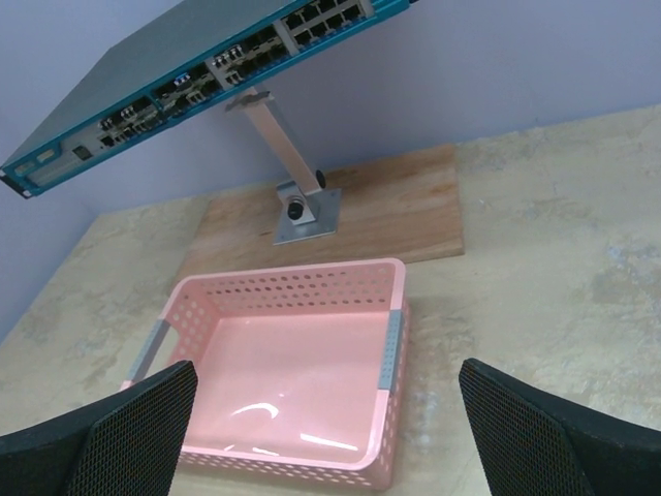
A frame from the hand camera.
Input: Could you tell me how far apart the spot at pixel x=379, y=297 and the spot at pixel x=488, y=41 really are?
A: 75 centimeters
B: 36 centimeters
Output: B
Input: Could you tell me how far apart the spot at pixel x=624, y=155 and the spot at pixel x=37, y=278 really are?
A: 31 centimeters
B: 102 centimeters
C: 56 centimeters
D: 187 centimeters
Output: B
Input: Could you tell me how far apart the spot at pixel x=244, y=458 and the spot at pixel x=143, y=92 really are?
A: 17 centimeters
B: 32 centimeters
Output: B
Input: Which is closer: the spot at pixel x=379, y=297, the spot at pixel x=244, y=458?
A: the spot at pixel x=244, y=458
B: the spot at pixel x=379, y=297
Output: A
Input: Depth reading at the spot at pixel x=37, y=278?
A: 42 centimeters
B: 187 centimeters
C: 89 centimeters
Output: C
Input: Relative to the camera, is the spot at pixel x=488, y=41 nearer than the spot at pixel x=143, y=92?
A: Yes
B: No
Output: B
